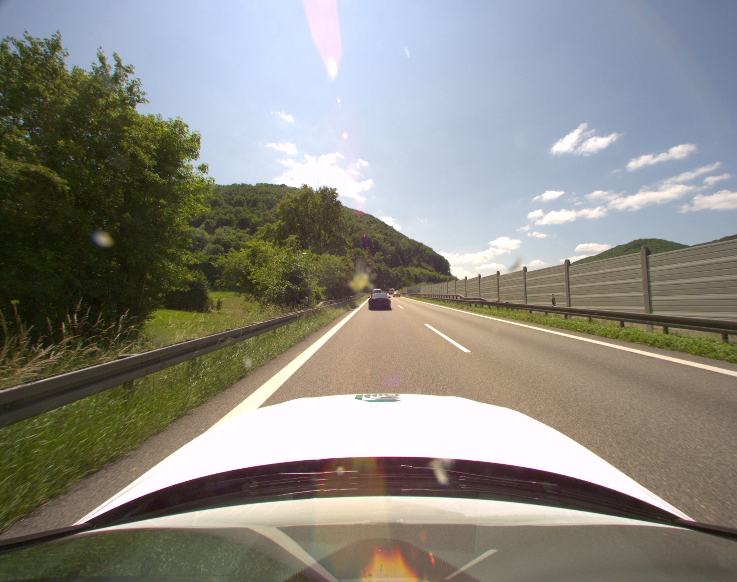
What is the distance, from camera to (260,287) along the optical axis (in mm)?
17407

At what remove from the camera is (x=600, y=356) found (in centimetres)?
613

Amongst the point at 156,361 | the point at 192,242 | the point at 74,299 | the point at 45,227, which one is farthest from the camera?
the point at 192,242

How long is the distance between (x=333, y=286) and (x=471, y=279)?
1391 centimetres

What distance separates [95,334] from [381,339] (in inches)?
393

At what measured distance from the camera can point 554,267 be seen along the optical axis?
14855 millimetres

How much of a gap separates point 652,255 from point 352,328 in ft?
36.4

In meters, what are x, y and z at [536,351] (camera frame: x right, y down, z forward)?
(3.99, 1.50, 6.75)

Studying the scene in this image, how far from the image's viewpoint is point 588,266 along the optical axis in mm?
12522

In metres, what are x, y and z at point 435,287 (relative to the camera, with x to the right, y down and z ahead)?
(13.53, -0.45, 60.69)

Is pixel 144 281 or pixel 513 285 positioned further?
pixel 513 285

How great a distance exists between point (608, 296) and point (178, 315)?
1906 inches

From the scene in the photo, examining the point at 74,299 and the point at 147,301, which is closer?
the point at 74,299

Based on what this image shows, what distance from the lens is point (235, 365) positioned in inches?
195

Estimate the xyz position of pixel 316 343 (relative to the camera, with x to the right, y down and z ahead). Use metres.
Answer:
(-1.66, 1.58, 8.09)

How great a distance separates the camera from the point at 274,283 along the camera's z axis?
1712 centimetres

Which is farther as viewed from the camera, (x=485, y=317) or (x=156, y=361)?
(x=485, y=317)

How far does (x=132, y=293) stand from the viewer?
10461 millimetres

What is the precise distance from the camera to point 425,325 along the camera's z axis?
1210 centimetres

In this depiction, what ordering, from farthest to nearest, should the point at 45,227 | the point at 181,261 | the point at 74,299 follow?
the point at 181,261, the point at 74,299, the point at 45,227

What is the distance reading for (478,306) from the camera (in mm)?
21521

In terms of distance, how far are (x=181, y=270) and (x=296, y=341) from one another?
9913mm

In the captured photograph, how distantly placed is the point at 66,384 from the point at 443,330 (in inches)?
372
